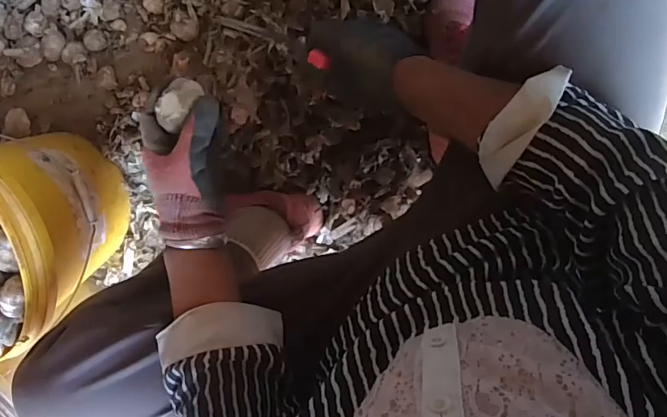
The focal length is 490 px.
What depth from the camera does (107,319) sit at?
45.4cm

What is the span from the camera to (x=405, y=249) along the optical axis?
43.0 centimetres

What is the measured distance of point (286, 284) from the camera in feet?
1.598

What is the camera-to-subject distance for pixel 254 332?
1.388 feet

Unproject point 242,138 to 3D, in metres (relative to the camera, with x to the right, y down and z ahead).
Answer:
(-0.128, -0.100, 0.690)

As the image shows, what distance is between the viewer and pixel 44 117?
73.8 cm

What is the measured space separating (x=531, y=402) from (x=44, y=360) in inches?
17.33

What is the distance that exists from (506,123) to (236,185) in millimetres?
466

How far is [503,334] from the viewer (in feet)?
0.973

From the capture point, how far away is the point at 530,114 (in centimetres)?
33.1

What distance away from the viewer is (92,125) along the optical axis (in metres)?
0.753

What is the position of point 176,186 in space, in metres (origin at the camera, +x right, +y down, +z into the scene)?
(-0.136, -0.019, 0.414)

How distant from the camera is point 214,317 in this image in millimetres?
409

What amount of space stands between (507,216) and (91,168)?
1.900 ft

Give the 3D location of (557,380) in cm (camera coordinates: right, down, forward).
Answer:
(12.3, 8.5, 22.8)

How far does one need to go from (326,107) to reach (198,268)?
1.052 ft
